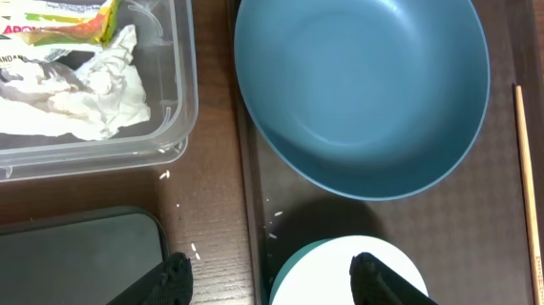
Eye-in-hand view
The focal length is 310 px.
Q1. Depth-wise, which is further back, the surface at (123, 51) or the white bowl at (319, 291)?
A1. white bowl at (319, 291)

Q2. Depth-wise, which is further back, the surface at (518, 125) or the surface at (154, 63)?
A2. surface at (518, 125)

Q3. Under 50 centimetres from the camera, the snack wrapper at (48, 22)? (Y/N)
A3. Y

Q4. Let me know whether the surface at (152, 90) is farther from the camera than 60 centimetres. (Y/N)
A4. N

